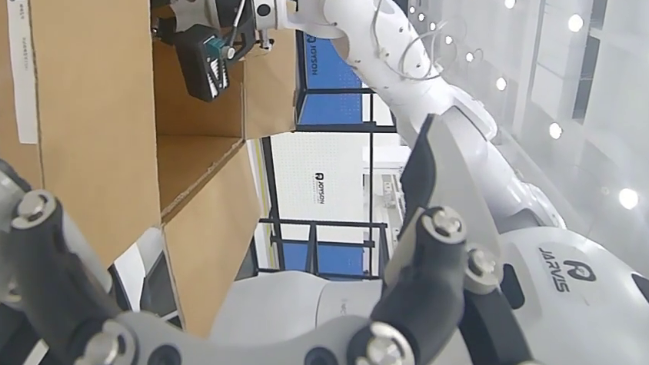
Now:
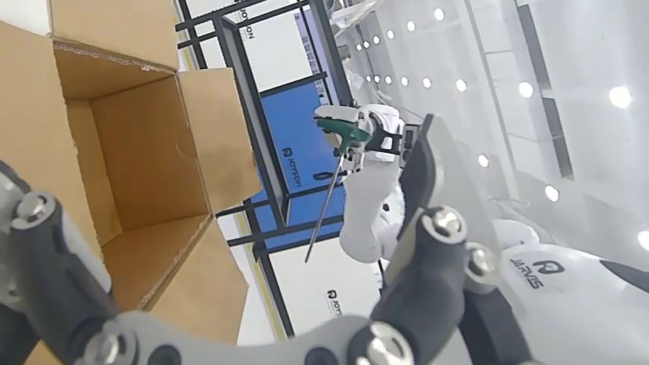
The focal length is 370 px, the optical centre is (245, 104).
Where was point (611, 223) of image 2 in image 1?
[600, 174]
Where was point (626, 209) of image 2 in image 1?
[620, 164]
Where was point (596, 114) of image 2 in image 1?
[635, 68]
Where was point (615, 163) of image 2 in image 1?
[631, 120]
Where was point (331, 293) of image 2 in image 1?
[318, 176]
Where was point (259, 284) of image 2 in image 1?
[253, 153]
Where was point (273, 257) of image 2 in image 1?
[271, 133]
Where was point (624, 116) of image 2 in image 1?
out of view
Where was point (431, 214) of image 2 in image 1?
on the gripper
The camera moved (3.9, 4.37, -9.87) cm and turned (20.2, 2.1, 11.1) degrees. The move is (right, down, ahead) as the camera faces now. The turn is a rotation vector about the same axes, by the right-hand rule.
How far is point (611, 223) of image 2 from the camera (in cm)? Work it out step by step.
Match in image 1: (600, 174)
Lens distortion: too large to triangulate
Depth: about 381.6 cm
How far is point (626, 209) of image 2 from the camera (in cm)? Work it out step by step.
Match in image 1: (620, 164)
Lens distortion: too large to triangulate
Depth: about 371.3 cm
